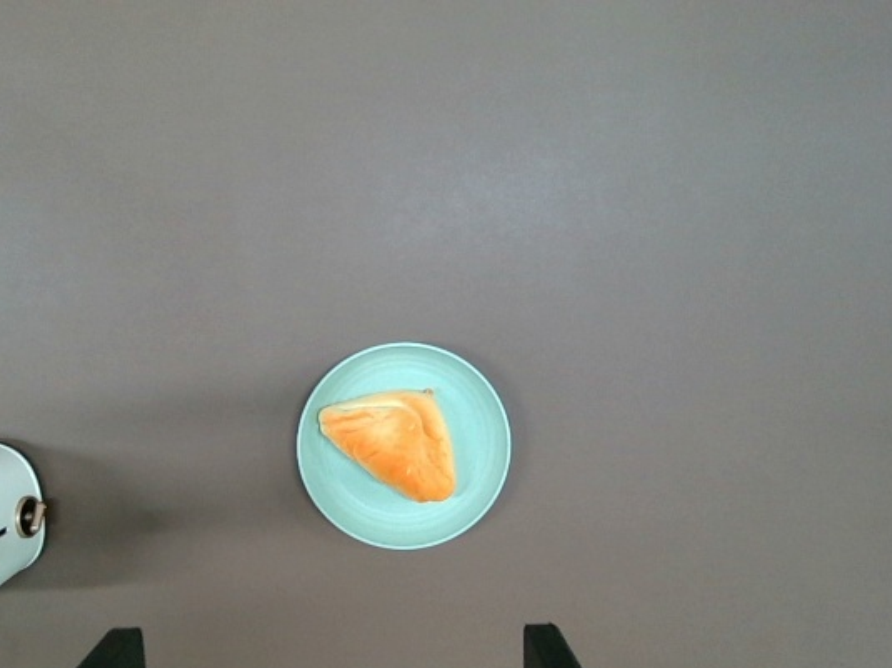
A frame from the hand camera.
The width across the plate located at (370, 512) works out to 20.1 cm.
